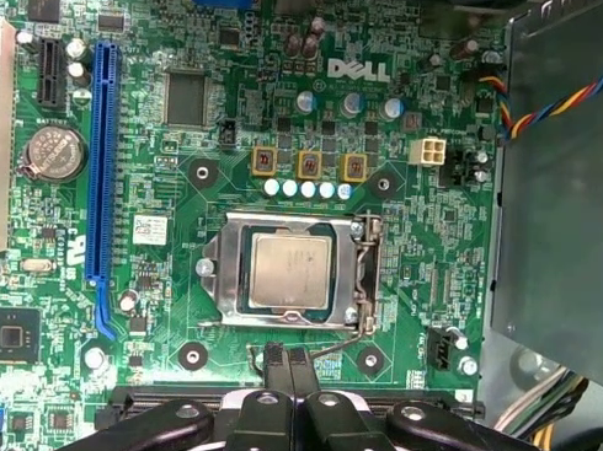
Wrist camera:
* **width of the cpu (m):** 0.03
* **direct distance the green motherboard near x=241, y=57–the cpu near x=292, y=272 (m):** 0.09
